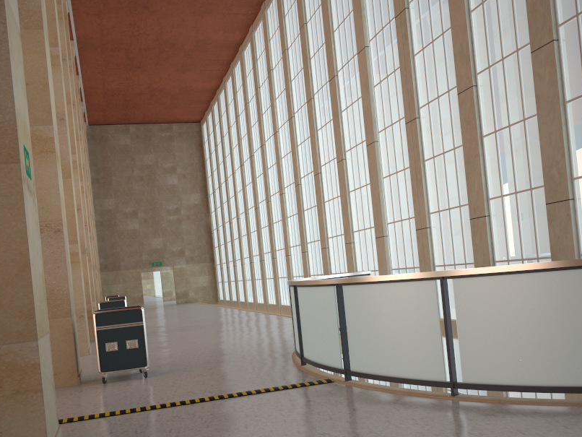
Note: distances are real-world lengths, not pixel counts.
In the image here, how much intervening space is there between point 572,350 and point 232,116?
4284 cm

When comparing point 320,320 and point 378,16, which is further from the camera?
point 378,16

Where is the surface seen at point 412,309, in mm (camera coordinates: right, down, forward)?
(1777, 1327, 9221)

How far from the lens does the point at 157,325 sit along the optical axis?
31.5m

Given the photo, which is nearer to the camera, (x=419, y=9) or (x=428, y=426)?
(x=428, y=426)

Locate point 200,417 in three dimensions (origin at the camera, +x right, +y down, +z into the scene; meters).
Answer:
(-1.31, 2.86, 9.05)

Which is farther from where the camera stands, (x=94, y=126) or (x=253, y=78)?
(x=94, y=126)

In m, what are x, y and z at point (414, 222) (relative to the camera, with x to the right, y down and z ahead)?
(4.13, 0.15, 21.39)

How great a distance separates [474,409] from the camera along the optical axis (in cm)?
788

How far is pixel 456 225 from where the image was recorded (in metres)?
18.8

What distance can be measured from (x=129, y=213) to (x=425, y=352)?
178 feet

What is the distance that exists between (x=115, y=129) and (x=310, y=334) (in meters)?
52.5

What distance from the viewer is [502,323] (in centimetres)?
819

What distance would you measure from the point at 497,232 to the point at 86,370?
11.2 metres

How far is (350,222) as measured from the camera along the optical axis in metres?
26.7

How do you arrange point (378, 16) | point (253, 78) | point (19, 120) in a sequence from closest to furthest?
point (19, 120)
point (378, 16)
point (253, 78)

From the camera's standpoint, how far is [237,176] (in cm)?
4895

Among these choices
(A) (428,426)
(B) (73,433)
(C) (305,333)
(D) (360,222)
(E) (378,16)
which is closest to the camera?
(A) (428,426)

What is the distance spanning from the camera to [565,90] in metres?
14.1

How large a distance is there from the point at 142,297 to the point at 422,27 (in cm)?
4571

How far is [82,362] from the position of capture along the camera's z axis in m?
17.8

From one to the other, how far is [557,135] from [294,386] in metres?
8.28

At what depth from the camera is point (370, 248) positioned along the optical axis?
25.1 meters
